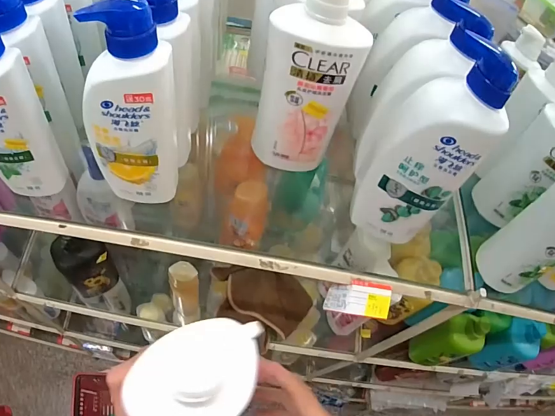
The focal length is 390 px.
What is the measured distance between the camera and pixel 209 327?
23.2cm

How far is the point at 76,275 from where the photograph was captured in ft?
1.790

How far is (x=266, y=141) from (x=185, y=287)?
275 millimetres

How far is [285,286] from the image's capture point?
0.687 meters

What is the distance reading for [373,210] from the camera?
388 millimetres

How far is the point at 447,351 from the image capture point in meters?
0.620

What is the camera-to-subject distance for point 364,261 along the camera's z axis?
0.585 metres

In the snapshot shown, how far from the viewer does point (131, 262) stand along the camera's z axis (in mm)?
1396

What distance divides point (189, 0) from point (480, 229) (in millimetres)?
426

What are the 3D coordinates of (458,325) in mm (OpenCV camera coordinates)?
(317, 178, 590)

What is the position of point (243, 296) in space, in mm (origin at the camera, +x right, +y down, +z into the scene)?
(-59, 158, 685)

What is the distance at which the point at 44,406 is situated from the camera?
1.105 metres

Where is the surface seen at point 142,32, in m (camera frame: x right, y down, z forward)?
(-0.083, -0.123, 0.235)

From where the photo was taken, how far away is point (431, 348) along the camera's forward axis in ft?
2.155
